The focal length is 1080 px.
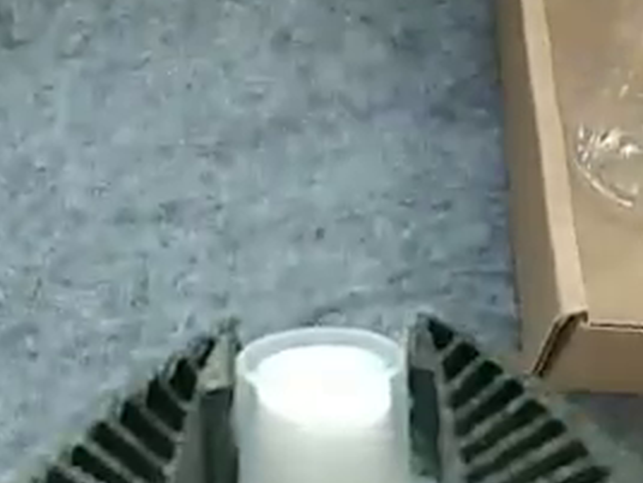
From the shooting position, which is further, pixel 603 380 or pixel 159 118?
pixel 159 118

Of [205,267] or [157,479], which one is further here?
[205,267]

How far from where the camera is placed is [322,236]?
263 millimetres

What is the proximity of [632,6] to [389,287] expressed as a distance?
0.084 meters

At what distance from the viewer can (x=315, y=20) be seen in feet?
0.961

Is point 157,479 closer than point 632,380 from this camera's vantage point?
Yes

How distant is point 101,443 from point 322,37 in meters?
0.193

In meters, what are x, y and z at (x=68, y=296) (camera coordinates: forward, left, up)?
(0.254, 0.059, -0.013)

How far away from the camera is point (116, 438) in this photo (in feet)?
0.376

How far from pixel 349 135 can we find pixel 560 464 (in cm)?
17.8

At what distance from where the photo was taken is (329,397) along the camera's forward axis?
0.123 meters

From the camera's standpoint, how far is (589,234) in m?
0.261

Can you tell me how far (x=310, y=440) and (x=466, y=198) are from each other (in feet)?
0.510

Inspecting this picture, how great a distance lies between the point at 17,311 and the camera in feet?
0.829

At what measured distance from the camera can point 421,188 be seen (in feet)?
0.883

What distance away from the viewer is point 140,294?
0.255 meters

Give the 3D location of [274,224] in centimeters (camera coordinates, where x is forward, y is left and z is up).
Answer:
(26.4, 1.1, 0.4)

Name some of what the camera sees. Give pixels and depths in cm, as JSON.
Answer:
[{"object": "box", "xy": [538, 102], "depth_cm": 23.1}]
